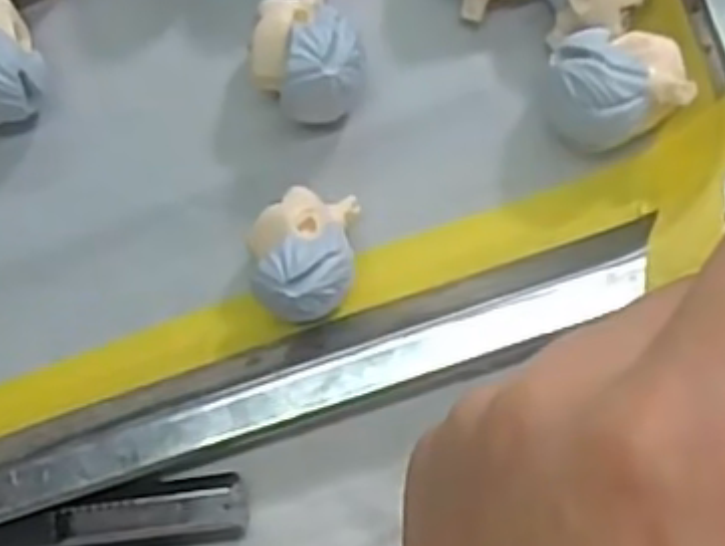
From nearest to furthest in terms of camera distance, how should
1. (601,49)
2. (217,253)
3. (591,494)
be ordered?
(591,494), (601,49), (217,253)

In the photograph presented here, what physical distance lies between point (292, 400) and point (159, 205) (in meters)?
0.059

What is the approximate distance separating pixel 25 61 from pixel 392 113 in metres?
0.083

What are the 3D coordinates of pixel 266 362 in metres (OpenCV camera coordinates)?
(-0.021, 0.020, 0.251)

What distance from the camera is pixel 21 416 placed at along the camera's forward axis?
0.874 feet

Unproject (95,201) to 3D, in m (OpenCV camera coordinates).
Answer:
(-0.063, -0.017, 0.271)

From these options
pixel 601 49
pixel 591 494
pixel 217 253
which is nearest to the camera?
pixel 591 494

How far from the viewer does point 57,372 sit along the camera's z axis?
26.8 centimetres

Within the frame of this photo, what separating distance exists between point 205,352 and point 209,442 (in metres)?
0.023

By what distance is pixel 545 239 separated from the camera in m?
0.257

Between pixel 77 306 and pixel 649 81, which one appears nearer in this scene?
pixel 649 81

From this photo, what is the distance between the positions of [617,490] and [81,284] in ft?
0.495

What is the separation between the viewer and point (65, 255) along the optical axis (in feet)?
0.890

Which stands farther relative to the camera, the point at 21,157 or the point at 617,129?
the point at 21,157

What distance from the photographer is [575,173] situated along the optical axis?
0.857 feet

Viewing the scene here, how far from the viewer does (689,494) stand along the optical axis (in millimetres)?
162

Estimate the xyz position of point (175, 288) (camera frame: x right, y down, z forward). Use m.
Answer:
(-0.044, 0.004, 0.268)

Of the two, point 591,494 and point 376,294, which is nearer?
point 591,494

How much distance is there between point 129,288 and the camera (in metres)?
0.269

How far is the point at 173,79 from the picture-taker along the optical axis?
26.9 centimetres

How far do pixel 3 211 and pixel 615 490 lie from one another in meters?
0.169

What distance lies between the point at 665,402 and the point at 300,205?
107mm

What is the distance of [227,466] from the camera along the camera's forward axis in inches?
10.21
